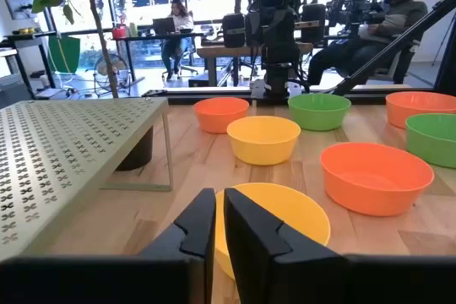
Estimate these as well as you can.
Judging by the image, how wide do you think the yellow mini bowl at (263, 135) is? approx. 10.0 cm
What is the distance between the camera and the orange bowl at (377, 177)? approx. 38.0 cm
